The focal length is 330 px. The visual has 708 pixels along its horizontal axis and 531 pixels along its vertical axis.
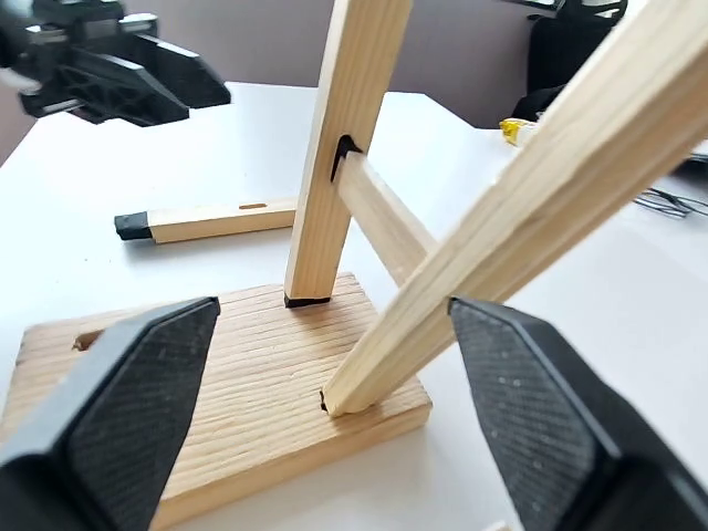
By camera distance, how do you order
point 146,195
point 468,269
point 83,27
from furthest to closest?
1. point 146,195
2. point 83,27
3. point 468,269

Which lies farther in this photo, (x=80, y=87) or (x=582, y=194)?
(x=80, y=87)

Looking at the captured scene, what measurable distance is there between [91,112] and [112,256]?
152 millimetres

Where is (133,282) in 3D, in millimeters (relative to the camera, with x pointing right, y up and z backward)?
(-180, 3, -290)

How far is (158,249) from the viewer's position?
32.3cm

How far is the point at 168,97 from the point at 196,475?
0.634 ft

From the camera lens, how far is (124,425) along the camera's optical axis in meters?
0.062

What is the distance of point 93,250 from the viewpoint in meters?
0.314

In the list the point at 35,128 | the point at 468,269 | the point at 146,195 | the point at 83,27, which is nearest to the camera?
the point at 468,269

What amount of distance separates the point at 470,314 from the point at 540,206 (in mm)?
33

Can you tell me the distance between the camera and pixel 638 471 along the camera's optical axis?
46mm

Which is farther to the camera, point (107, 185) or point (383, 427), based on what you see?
point (107, 185)

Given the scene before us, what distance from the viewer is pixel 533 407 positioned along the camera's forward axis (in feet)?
0.207

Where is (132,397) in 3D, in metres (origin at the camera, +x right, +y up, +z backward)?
(-0.040, -0.022, -0.065)

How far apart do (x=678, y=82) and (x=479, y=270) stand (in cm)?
5.9

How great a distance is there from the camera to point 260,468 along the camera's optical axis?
0.591 ft

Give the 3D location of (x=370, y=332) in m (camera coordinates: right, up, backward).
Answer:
(0.013, -0.022, -0.157)

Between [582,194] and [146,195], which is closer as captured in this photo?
[582,194]

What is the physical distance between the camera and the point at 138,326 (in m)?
0.073

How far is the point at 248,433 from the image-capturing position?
7.43 inches

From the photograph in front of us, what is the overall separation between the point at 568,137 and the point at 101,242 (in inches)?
14.76

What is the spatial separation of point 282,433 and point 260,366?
47 millimetres

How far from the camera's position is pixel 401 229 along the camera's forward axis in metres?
0.153
